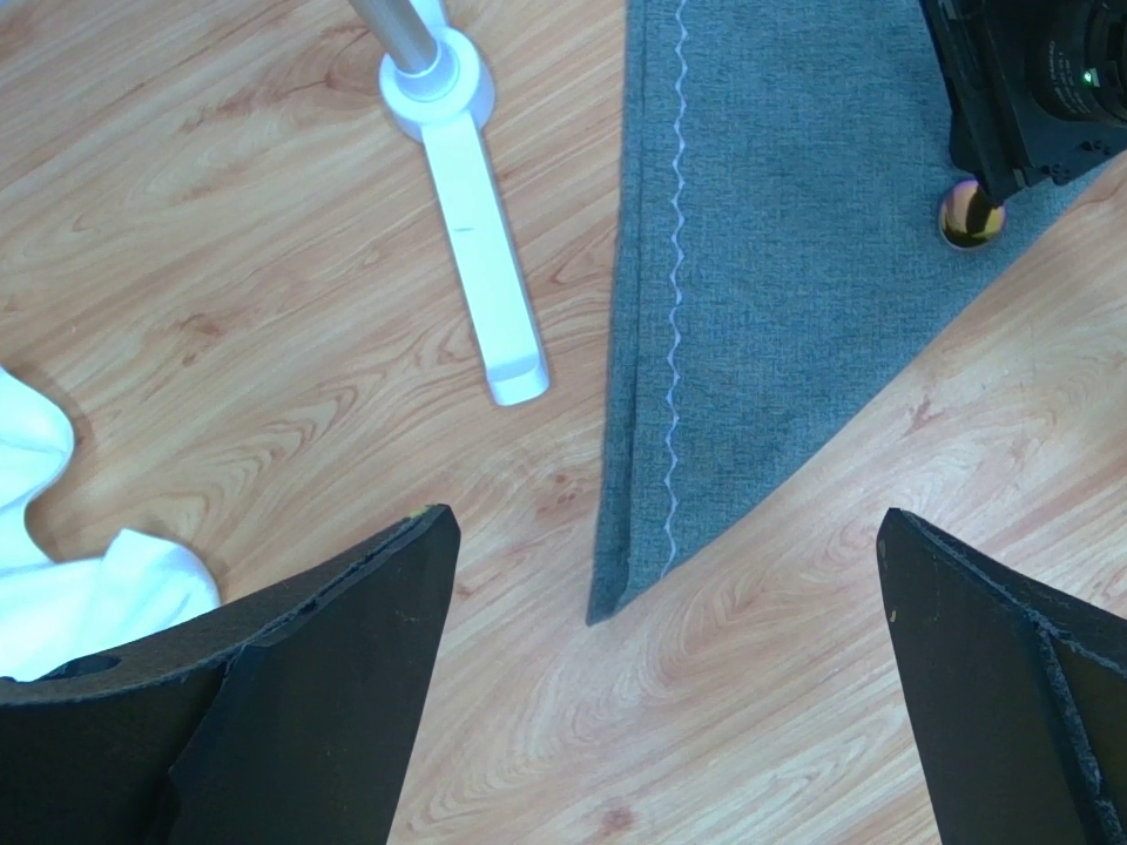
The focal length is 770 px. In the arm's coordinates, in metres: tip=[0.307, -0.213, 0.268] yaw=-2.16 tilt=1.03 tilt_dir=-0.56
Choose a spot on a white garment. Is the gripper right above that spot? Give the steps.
White garment: pixel (15, 612)
Spot straight below the gripper: (694, 540)
Error right in the picture: about -0.341 m
Error up in the picture: about -0.040 m
Picture right, in the arm's axes = (cos(yaw), sin(yaw)) = (cos(-2.16), sin(-2.16)) = (-0.556, -0.831)
Picture up, in the arm's axes = (-sin(yaw), cos(yaw)) = (0.831, -0.556)
Move = error right * picture right + error up * picture up = -0.341 * (-0.556, -0.831) + (-0.040) * (0.831, -0.556) = (0.156, 0.306) m
New position = tip + move = (0.307, -0.213) + (0.156, 0.306) = (0.463, 0.093) m
Length of the move = sqrt(0.156^2 + 0.306^2) = 0.343 m
Lined up (within 0.02 m)? 0.343 >= 0.02, so no
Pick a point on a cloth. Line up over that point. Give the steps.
Cloth: pixel (793, 279)
Spot straight below the gripper: (694, 540)
Error right in the picture: about 0.053 m
Error up in the picture: about 0.140 m
Picture right, in the arm's axes = (cos(yaw), sin(yaw)) = (cos(-2.16), sin(-2.16)) = (-0.556, -0.831)
Picture up, in the arm's axes = (-sin(yaw), cos(yaw)) = (0.831, -0.556)
Move = error right * picture right + error up * picture up = 0.053 * (-0.556, -0.831) + 0.140 * (0.831, -0.556) = (0.087, -0.122) m
New position = tip + move = (0.307, -0.213) + (0.087, -0.122) = (0.394, -0.335) m
Length of the move = sqrt(0.087^2 + (-0.122)^2) = 0.150 m
Already lined up (within 0.02 m)? 0.150 >= 0.02, so no
